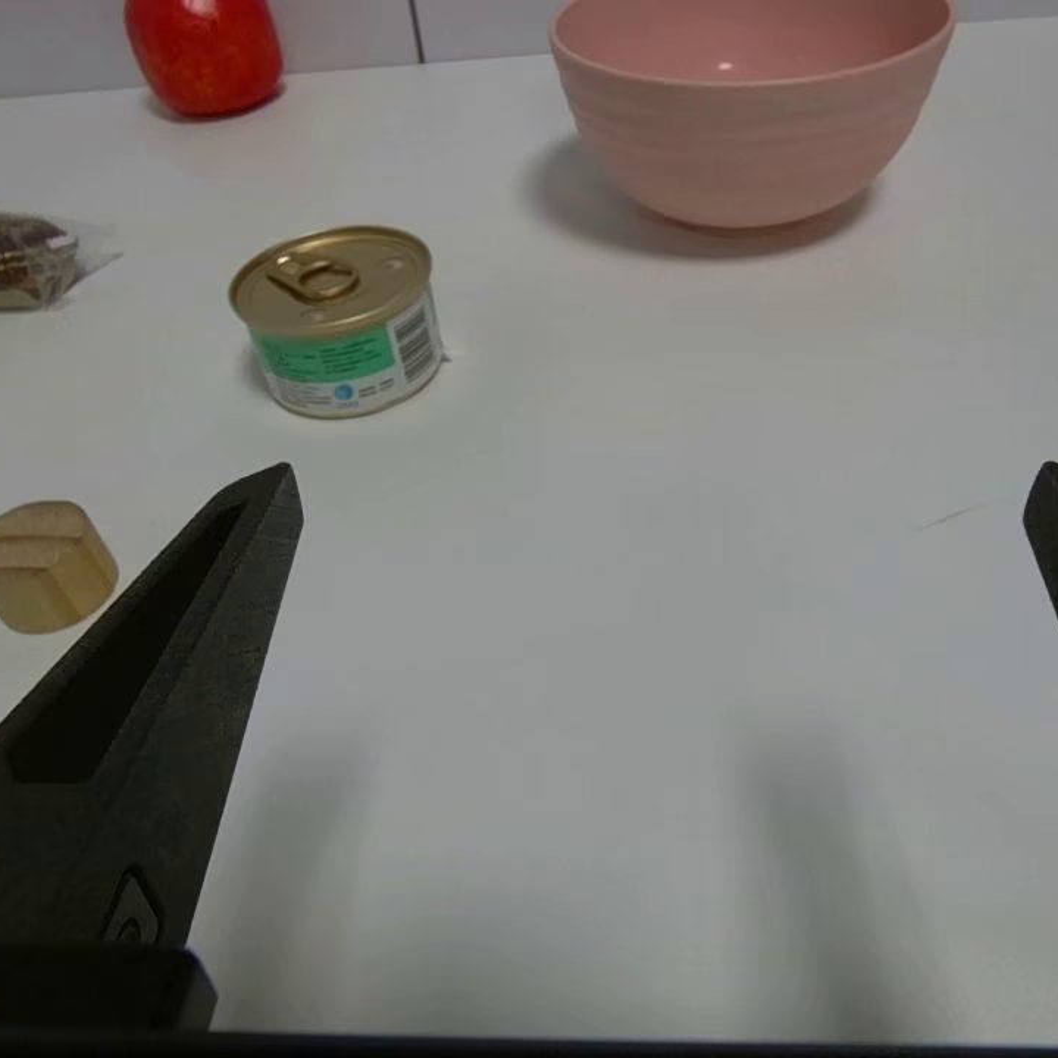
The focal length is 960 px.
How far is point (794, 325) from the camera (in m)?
0.337
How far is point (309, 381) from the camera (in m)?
0.305
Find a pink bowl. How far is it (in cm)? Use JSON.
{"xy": [750, 106], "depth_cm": 31.7}
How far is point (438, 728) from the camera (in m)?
0.225
